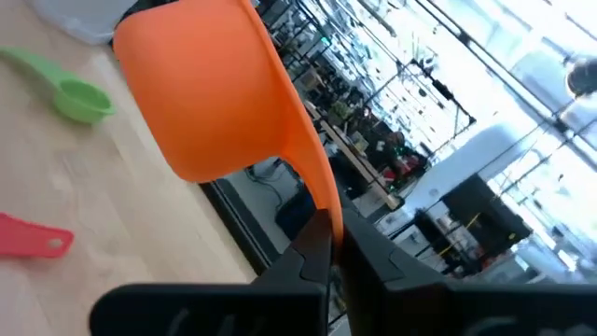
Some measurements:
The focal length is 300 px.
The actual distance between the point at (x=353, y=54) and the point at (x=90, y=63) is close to 359 cm.
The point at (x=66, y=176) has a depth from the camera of 30 cm.
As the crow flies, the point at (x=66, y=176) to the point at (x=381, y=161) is 266 cm.
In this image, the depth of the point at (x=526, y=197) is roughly 305 cm.
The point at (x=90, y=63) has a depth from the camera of 47 cm.
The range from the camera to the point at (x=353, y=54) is 370 cm.
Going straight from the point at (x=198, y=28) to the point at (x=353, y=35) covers 400 cm.
